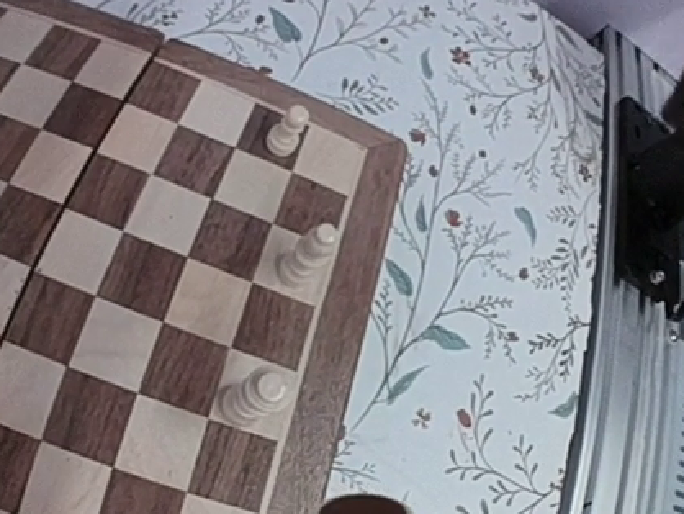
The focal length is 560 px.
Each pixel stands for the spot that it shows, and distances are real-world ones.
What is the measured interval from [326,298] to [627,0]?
48.9cm

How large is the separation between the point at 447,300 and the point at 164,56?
19.9cm

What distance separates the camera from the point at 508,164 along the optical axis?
364 mm

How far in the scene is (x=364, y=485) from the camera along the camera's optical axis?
0.246 metres

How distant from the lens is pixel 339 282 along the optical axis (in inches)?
10.00

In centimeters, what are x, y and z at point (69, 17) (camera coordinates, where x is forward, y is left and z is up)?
(25.3, 14.3, 12.7)

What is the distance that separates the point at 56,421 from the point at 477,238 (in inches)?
9.76

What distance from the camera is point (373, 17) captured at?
1.225 feet

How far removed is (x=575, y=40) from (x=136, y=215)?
0.440m

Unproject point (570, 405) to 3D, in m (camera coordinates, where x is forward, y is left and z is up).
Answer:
(0.309, -0.138, -0.088)

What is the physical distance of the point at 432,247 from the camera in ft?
1.026

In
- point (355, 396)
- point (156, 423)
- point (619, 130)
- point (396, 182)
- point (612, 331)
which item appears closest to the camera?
point (156, 423)

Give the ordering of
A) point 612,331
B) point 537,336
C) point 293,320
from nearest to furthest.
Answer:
point 293,320
point 537,336
point 612,331

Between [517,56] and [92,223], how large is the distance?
1.159ft

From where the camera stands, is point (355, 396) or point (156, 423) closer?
point (156, 423)

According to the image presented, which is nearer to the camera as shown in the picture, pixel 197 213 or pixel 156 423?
pixel 156 423

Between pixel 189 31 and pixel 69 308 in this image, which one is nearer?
pixel 69 308

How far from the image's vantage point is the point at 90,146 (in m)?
0.232

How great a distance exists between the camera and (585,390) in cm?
32.1

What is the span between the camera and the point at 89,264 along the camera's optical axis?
213mm

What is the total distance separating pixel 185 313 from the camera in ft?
0.726

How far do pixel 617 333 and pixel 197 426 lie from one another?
28.4 centimetres

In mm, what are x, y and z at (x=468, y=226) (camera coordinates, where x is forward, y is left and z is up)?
(329, -76, 19)
